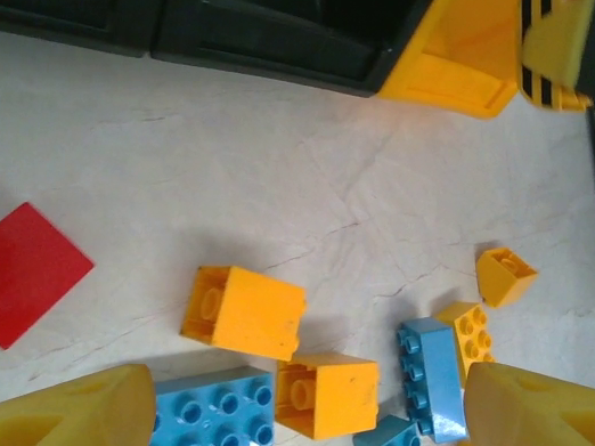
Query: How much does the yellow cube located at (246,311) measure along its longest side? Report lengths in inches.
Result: approximately 1.9 in
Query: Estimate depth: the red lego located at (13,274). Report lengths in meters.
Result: approximately 0.145 m
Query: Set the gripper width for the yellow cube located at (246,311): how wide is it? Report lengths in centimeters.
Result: approximately 3.1 cm
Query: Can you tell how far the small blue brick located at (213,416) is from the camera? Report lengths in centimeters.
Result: approximately 17.8 cm
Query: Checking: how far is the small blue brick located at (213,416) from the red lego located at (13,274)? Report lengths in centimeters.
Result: approximately 9.1 cm
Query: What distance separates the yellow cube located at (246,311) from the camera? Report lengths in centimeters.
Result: approximately 17.8 cm
